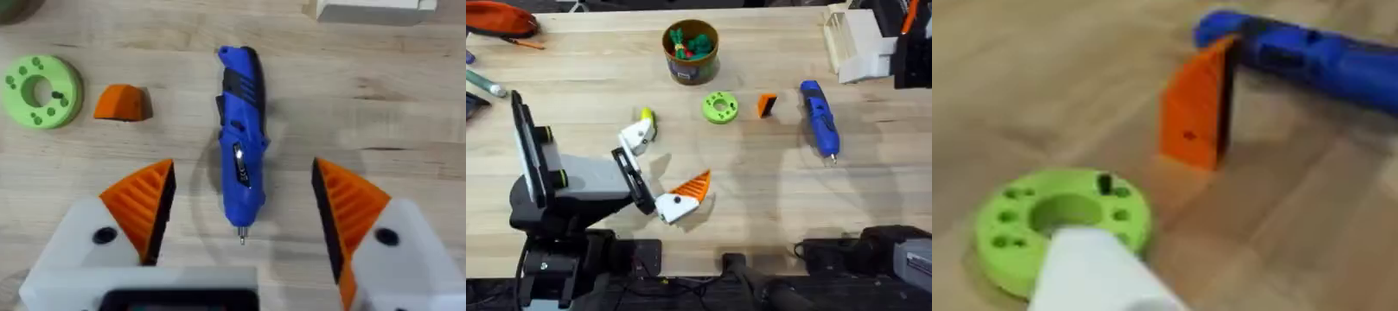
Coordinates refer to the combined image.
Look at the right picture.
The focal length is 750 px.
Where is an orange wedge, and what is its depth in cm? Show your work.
Location: (1200, 103)
Endpoints: (1159, 97), (1229, 104)
Span in the image = sqrt((1229 - 1159)^2 + (104 - 97)^2) = 70 px
Real span ≈ 4.3 cm
Depth = focal length * real span / span in the image = 750 * 4.3 / 70 = 46.1 cm
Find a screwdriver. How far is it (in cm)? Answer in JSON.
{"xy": [1337, 70], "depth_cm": 52.6}
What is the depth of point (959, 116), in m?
0.49
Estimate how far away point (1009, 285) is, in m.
0.36
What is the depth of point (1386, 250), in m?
0.42
